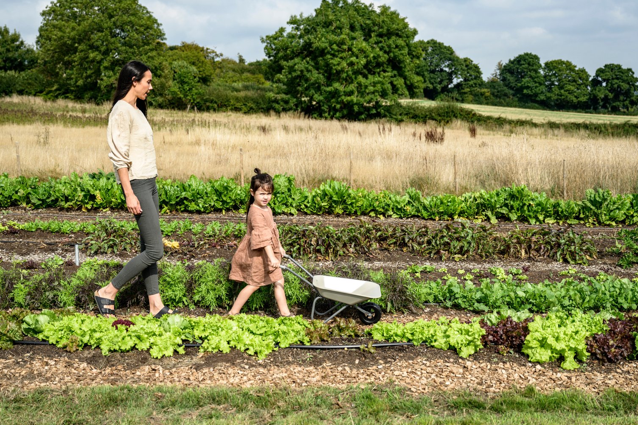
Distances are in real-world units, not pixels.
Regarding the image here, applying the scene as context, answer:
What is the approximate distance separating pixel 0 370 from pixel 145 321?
38.8 inches

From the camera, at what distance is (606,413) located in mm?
3292

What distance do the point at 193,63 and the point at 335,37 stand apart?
21391mm

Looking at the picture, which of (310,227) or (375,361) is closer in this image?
(375,361)

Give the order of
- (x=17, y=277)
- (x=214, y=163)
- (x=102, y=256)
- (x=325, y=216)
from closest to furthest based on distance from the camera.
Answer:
(x=17, y=277), (x=102, y=256), (x=325, y=216), (x=214, y=163)

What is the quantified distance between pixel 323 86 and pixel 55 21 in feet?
59.5

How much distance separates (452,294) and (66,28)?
33689 mm

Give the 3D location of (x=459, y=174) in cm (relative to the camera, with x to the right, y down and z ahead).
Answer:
(289, -77, 1137)

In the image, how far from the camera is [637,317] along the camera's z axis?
441 cm

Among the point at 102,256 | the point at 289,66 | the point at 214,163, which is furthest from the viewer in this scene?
the point at 289,66

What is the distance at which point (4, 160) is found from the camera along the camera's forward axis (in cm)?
1174

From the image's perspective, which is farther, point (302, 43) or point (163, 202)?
point (302, 43)

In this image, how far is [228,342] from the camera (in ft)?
13.5

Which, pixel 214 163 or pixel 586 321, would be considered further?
pixel 214 163

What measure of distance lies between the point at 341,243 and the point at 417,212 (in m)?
2.75

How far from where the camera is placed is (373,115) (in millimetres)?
32821

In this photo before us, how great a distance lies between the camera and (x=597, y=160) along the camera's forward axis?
36.2ft

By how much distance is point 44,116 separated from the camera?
23687 millimetres

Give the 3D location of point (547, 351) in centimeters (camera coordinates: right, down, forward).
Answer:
(163, 99, 397)

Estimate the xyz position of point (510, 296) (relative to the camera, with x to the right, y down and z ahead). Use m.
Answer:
(1.73, 0.76, 5.03)

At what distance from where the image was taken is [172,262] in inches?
242

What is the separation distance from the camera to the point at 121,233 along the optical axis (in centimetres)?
677

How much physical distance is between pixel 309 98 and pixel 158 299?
2932 centimetres
